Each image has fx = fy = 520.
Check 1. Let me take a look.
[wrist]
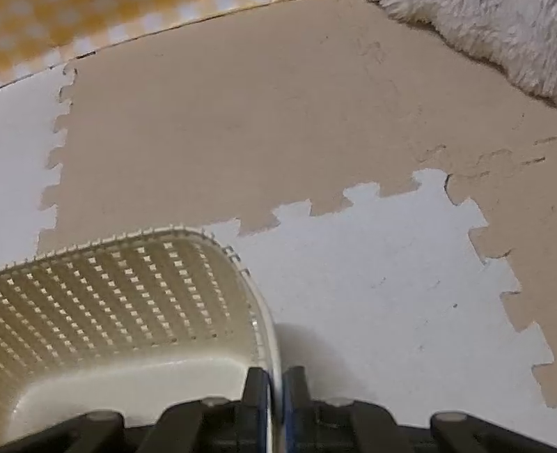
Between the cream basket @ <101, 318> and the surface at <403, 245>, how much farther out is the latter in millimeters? 73
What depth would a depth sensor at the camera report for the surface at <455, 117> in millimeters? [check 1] 369
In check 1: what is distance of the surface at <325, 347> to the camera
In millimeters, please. 277
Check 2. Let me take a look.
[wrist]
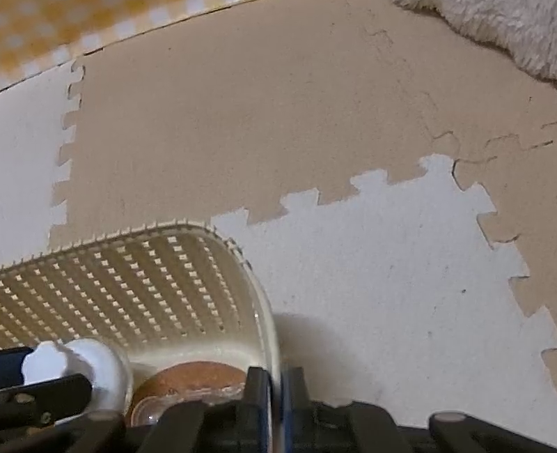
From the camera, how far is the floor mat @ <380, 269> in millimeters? 296
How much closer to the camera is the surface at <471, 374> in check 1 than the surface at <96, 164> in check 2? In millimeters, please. 154
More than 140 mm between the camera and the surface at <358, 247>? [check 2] Yes
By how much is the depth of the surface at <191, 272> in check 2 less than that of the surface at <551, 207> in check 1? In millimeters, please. 68
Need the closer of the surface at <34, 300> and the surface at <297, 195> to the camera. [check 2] surface at <34, 300>
